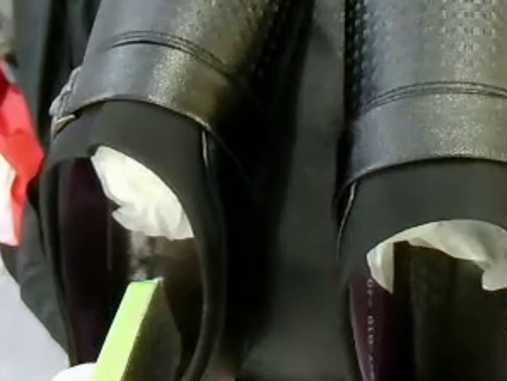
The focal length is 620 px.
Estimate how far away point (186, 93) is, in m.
0.186
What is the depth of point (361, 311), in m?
0.165
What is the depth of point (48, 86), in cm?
70.2
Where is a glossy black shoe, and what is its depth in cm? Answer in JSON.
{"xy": [181, 81], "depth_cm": 18.7}
